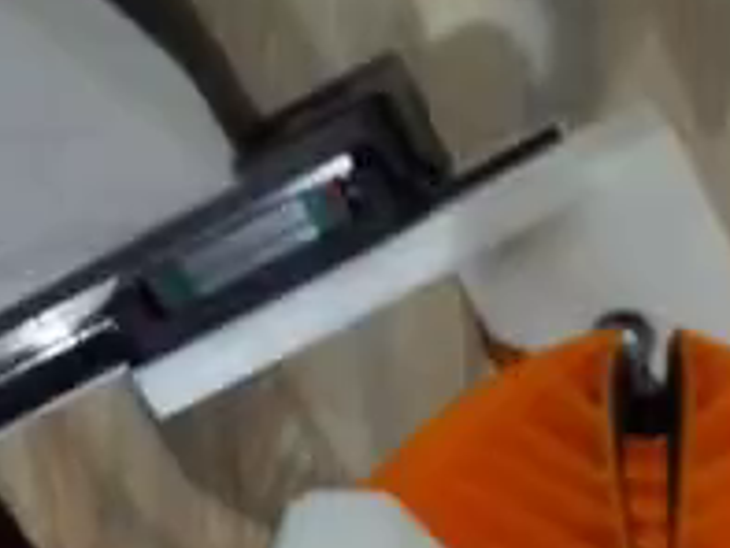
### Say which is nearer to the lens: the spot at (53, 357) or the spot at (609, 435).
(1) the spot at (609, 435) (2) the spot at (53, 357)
(1)

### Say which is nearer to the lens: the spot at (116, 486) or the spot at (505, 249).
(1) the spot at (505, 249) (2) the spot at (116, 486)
(1)

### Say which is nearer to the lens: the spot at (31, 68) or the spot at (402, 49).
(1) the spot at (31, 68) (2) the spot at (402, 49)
(1)

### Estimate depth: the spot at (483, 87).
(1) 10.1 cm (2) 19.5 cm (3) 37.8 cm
(3)

